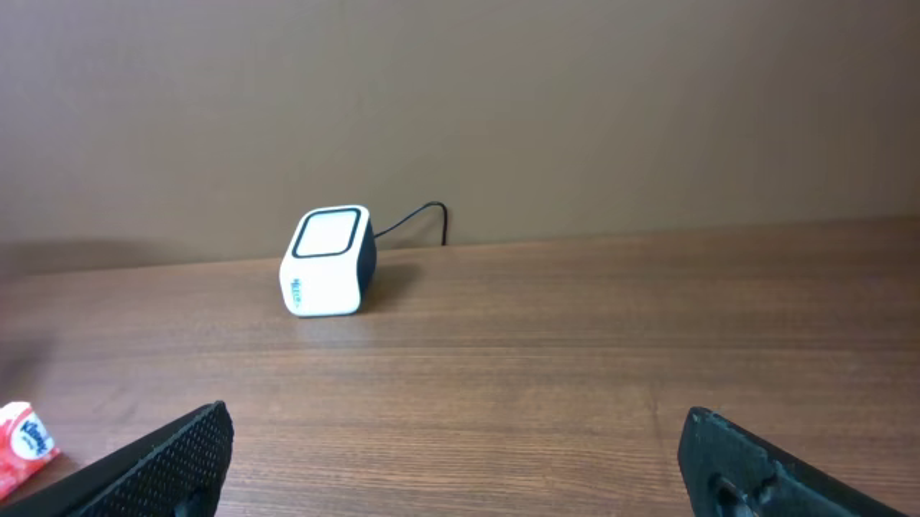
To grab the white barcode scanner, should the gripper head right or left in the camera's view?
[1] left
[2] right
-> 1
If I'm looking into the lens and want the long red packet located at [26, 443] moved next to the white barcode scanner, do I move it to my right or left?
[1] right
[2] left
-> 2
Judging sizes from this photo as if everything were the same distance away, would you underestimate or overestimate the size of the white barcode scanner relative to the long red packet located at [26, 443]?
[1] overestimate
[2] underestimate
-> 2
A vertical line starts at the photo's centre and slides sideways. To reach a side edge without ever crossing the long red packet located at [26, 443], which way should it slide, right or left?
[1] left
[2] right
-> 2
